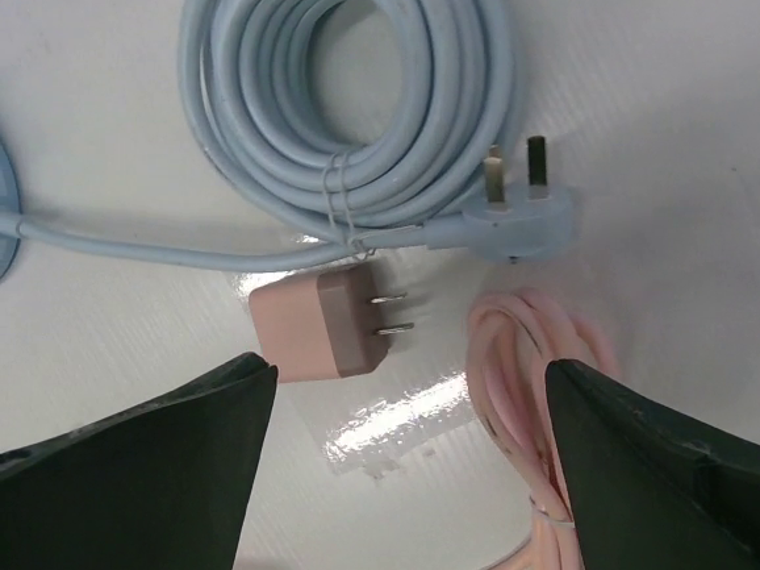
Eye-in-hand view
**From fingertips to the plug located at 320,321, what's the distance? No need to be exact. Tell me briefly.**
Roughly 60 millimeters.

